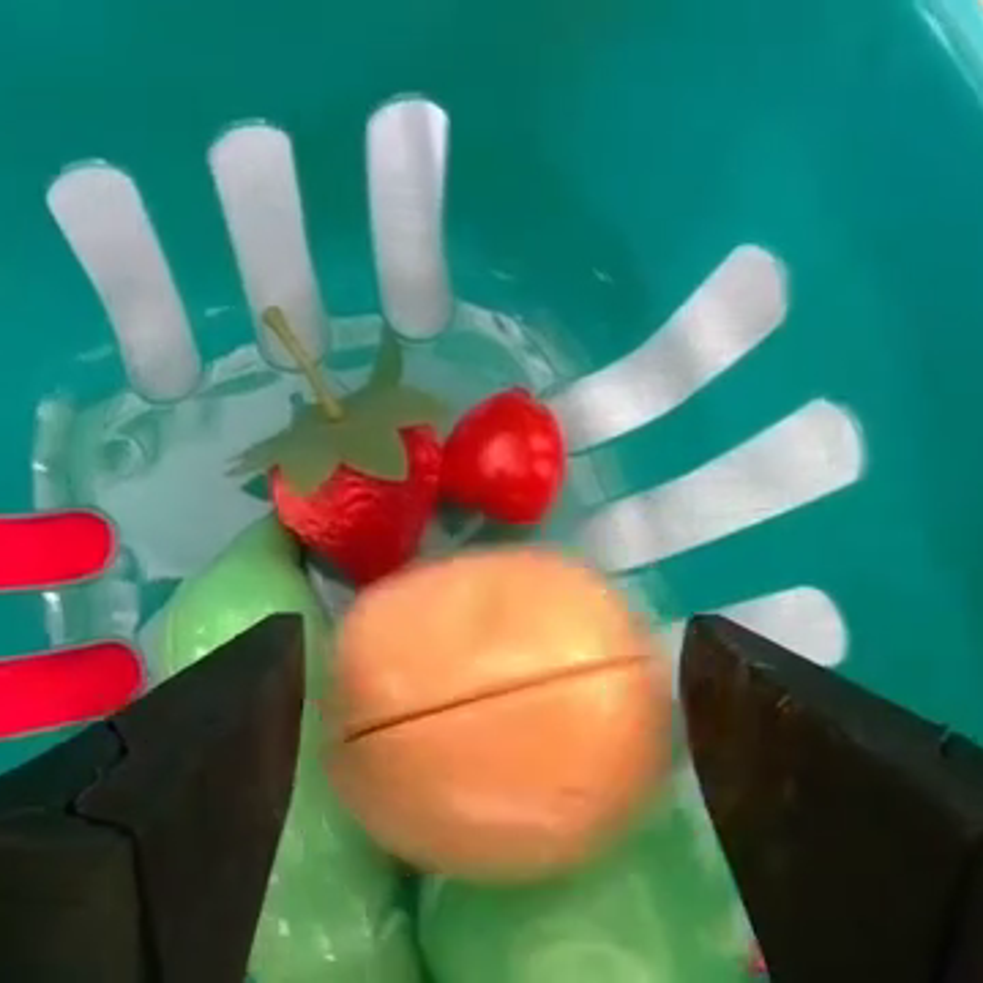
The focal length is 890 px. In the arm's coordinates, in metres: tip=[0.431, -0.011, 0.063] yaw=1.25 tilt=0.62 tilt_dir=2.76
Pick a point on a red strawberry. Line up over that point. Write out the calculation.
Red strawberry: at (353, 511)
Spot straight below the gripper: (499, 655)
Error right in the image ≈ -0.019 m
Error up in the image ≈ 0.026 m
Image right, in the arm's axes = (cos(yaw), sin(yaw)) = (cos(1.25), sin(1.25)) = (0.315, 0.949)
Image up, in the arm's axes = (-sin(yaw), cos(yaw)) = (-0.949, 0.315)
Move = error right × image right + error up × image up = -0.019 × (0.315, 0.949) + 0.026 × (-0.949, 0.315) = (-0.031, -0.010) m
New position = tip + move = (0.431, -0.011) + (-0.031, -0.010) = (0.400, -0.021) m
Length of the move = √((-0.031)² + (-0.010)²) = 0.033 m
Already lined up (within 0.02 m)? 0.033 ≥ 0.02, so no
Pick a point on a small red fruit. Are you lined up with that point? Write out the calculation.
Small red fruit: at (498, 457)
Spot straight below the gripper: (499, 655)
Error right in the image ≈ 0.006 m
Error up in the image ≈ 0.040 m
Image right, in the arm's axes = (cos(yaw), sin(yaw)) = (cos(1.25), sin(1.25)) = (0.315, 0.949)
Image up, in the arm's axes = (-sin(yaw), cos(yaw)) = (-0.949, 0.315)
Move = error right × image right + error up × image up = 0.006 × (0.315, 0.949) + 0.040 × (-0.949, 0.315) = (-0.036, 0.018) m
New position = tip + move = (0.431, -0.011) + (-0.036, 0.018) = (0.395, 0.007) m
Length of the move = √((-0.036)² + 0.018²) = 0.040 m
Lined up (within 0.02 m)? 0.040 ≥ 0.02, so no
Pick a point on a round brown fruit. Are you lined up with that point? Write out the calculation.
Round brown fruit: at (498, 714)
Spot straight below the gripper: (499, 655)
Error right in the image ≈ -0.001 m
Error up in the image ≈ -0.008 m
Image right, in the arm's axes = (cos(yaw), sin(yaw)) = (cos(1.25), sin(1.25)) = (0.315, 0.949)
Image up, in the arm's axes = (-sin(yaw), cos(yaw)) = (-0.949, 0.315)
Move = error right × image right + error up × image up = -0.001 × (0.315, 0.949) + (-0.008) × (-0.949, 0.315) = (0.007, -0.003) m
New position = tip + move = (0.431, -0.011) + (0.007, -0.003) = (0.438, -0.014) m
Length of the move = √(0.007² + (-0.003)²) = 0.008 m
Lined up (within 0.02 m)? 0.008 < 0.02, so yes
